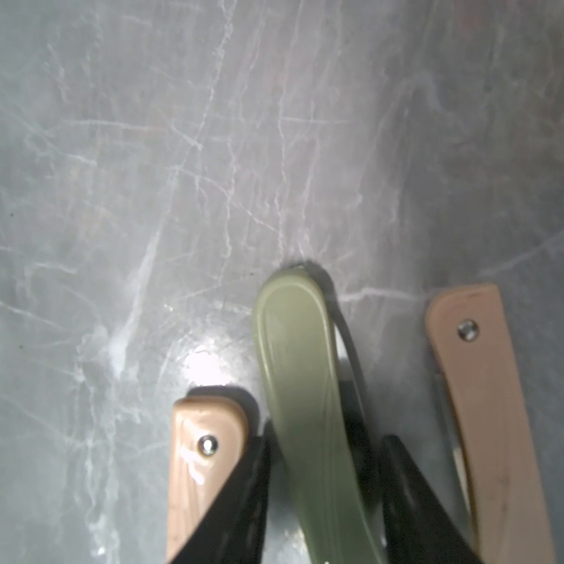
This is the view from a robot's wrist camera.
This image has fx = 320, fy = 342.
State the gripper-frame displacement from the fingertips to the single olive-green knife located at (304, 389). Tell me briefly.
Estimate: 0.1 inches left, 0.9 inches up and 0.1 inches forward.
